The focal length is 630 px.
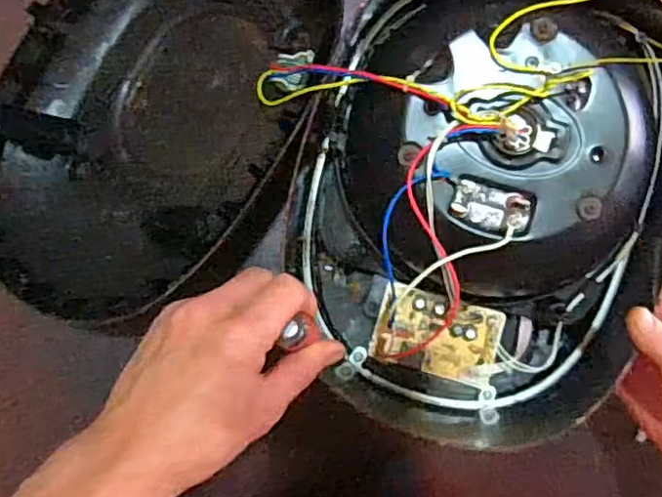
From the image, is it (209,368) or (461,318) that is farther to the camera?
(461,318)

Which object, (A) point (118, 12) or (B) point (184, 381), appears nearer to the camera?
(B) point (184, 381)

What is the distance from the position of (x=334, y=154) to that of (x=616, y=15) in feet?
0.818

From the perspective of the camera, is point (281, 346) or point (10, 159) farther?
point (10, 159)

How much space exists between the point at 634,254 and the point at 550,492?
9.76 inches

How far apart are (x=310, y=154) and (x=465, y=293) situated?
0.169 meters

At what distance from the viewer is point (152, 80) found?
1.806ft

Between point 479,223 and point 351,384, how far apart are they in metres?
0.202

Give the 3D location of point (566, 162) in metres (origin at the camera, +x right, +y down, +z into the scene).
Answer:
(0.151, -0.055, 0.382)

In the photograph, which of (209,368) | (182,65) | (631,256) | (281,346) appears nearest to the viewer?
(209,368)

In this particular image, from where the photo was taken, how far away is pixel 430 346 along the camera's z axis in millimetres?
500

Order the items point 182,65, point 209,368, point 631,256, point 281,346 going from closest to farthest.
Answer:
1. point 209,368
2. point 281,346
3. point 631,256
4. point 182,65

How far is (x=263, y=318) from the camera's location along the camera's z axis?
1.112ft

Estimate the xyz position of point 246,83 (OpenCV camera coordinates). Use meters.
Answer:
(-0.069, -0.139, 0.519)

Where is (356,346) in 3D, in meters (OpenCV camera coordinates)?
(0.024, 0.078, 0.528)

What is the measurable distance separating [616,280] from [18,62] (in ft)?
1.730

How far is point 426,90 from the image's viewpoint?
0.385m

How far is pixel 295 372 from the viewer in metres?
0.376

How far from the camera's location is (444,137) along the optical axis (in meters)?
0.377

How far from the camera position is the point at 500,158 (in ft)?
1.261

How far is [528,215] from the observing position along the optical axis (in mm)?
390

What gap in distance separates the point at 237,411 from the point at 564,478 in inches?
15.26

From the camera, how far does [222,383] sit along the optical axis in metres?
0.328
